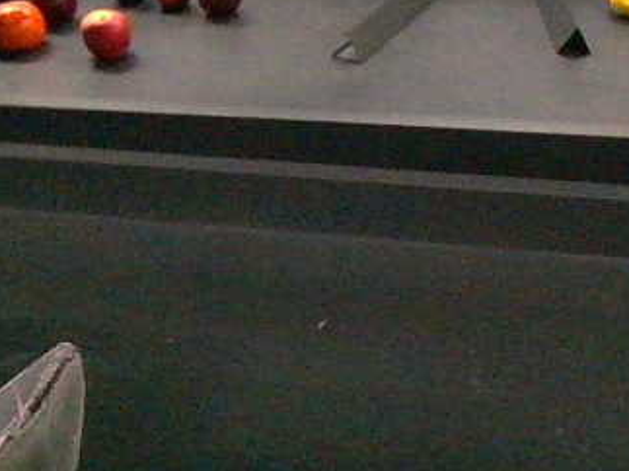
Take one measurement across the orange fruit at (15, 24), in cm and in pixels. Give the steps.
Physical size ≈ 7.6 cm
Opposite edges: (15, 2), (15, 51)
Size in the image = 51 − 2 = 49 px
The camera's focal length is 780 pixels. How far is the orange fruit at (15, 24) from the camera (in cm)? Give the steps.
Distance from the camera = focal length × physical size / size in the image = 780 × 7.6 / 49 = 121.0 cm
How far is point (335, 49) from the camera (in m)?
1.201
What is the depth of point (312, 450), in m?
0.597
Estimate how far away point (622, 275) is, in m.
0.769
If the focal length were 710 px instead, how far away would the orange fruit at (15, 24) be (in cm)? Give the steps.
Distance from the camera = focal length × physical size / size in the image = 710 × 7.6 / 49 = 110.1 cm
